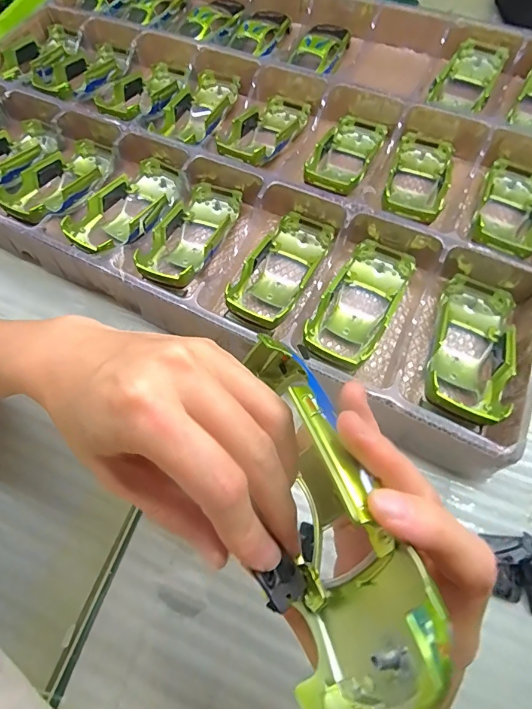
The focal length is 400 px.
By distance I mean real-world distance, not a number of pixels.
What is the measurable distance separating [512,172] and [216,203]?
0.970 feet

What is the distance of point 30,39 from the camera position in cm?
45.3

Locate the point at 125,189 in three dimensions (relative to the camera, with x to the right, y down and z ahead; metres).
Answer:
(-0.145, -0.170, 0.378)

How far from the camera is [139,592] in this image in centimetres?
28.1

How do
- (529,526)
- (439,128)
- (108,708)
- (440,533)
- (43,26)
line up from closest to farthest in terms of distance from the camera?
(440,533), (108,708), (529,526), (439,128), (43,26)

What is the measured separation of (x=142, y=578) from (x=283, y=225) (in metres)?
0.309

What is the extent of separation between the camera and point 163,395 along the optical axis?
0.431ft

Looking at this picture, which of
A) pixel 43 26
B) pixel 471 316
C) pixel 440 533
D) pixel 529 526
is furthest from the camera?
pixel 43 26

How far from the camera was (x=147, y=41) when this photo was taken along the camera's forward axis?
426 millimetres

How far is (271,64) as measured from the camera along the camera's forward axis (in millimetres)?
403

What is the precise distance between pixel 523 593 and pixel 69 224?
0.436 m

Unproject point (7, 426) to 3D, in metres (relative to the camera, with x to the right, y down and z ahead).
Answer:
(-0.213, 0.058, 0.314)

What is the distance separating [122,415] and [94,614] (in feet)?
0.743

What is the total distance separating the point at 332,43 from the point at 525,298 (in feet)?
1.174

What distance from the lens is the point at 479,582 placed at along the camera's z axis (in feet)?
0.421

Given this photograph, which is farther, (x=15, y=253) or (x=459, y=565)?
(x=15, y=253)

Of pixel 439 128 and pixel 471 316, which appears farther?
pixel 439 128

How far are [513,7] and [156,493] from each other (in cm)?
71.9

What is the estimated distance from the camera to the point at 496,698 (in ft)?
0.892

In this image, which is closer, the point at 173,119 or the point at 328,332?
the point at 328,332

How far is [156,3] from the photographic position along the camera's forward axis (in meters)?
0.466

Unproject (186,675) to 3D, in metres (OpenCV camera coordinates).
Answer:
(-0.052, 0.199, 0.266)

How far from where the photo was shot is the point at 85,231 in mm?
352
